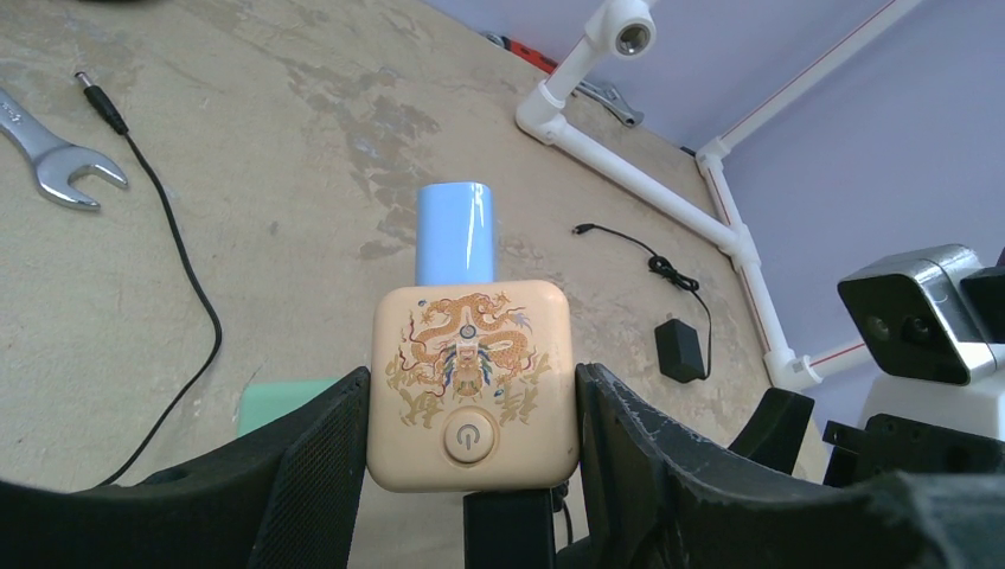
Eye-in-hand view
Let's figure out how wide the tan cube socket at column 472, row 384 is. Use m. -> 0.054
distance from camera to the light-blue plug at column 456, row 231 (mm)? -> 164
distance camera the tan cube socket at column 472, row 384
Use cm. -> 13.3
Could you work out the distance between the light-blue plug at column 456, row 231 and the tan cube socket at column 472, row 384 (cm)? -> 5.3
